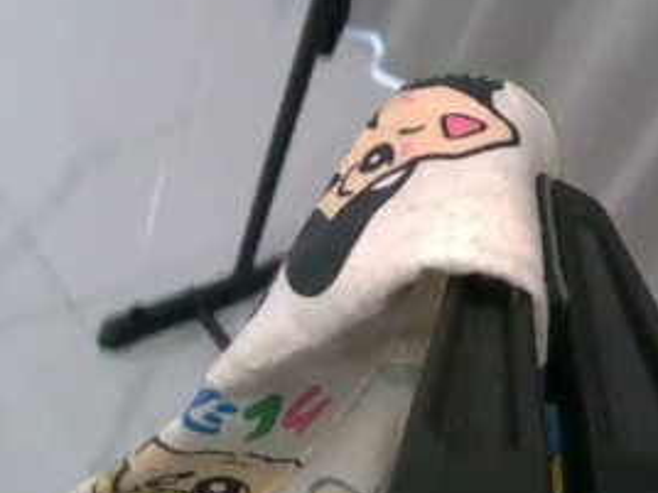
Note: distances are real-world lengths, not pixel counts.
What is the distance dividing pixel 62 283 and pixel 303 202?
403 millimetres

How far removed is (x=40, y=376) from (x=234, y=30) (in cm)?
81.9

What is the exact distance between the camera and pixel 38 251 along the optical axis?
1173 millimetres

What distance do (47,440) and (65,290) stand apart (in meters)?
0.219

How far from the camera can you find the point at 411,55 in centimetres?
159.0

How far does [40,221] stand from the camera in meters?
1.202

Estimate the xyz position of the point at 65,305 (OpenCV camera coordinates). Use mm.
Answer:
(-342, 77, 1127)

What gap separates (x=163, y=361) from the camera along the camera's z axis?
3.629 ft

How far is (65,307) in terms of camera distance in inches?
44.26

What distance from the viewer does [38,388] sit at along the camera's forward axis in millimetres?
1042

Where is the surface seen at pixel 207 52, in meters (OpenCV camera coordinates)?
(-0.221, -0.367, 1.542)

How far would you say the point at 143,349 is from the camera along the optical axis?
1109 mm

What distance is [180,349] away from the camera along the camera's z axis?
3.683 feet

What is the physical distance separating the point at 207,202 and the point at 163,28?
1.424ft

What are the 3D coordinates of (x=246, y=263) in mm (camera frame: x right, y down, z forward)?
(-109, 23, 1147)

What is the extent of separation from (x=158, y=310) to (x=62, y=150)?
0.346 metres

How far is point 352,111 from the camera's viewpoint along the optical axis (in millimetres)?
1547
